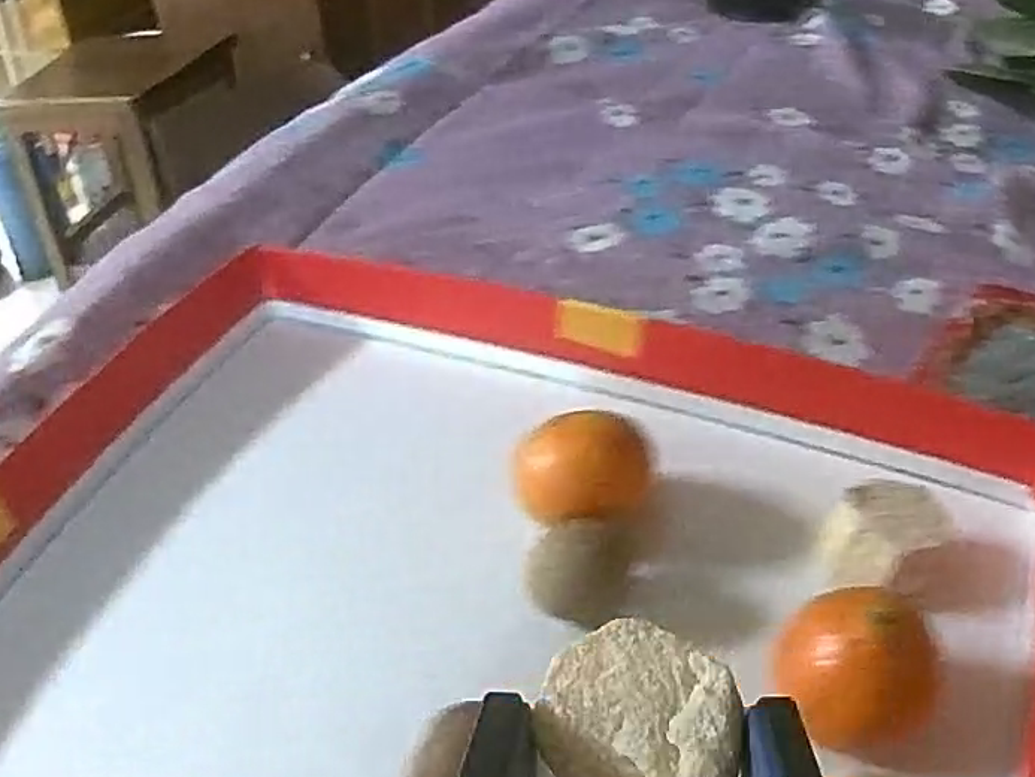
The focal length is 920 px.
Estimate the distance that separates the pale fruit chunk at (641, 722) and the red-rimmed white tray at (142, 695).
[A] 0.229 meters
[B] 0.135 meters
[B]
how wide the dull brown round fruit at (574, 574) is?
0.022 meters
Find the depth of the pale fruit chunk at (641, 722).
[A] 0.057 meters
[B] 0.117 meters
[B]
